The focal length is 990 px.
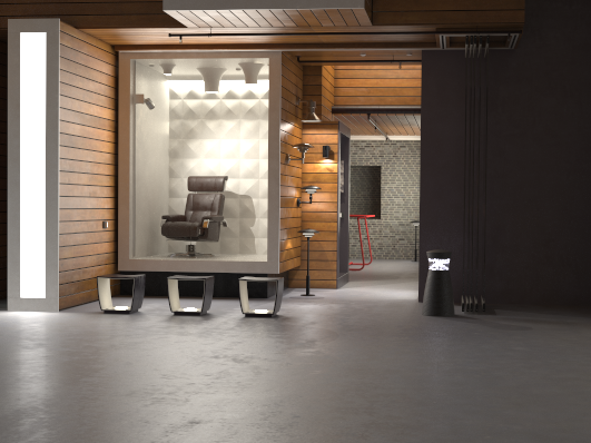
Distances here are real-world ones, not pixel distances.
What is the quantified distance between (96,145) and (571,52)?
18.6 ft

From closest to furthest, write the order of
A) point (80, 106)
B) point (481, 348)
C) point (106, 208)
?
point (481, 348) → point (80, 106) → point (106, 208)

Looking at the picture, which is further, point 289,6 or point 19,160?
point 19,160

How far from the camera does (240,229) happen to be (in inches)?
540

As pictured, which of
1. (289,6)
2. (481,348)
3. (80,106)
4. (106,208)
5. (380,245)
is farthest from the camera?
(380,245)

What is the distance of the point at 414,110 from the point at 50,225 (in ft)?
19.8

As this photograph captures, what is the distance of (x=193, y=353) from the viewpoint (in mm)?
7662

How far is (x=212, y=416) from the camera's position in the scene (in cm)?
538

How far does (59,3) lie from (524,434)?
26.0 ft

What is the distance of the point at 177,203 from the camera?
45.4 feet

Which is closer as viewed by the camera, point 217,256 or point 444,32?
point 444,32

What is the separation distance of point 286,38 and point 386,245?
1048 cm

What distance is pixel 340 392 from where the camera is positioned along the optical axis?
20.0 ft

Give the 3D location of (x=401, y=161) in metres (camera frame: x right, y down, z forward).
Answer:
(2.28, -1.28, 21.20)

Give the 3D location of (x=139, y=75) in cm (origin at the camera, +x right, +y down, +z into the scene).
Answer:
(-196, -184, 1255)

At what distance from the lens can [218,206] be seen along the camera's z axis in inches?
520

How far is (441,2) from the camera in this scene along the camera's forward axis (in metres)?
10.3

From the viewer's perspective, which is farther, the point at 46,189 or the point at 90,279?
the point at 90,279

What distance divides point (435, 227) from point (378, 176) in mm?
10490

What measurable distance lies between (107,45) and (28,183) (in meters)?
2.25

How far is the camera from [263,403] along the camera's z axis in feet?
18.8

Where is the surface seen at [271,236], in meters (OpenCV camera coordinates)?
(-0.29, 0.18, 11.94)

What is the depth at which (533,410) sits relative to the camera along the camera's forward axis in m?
5.56
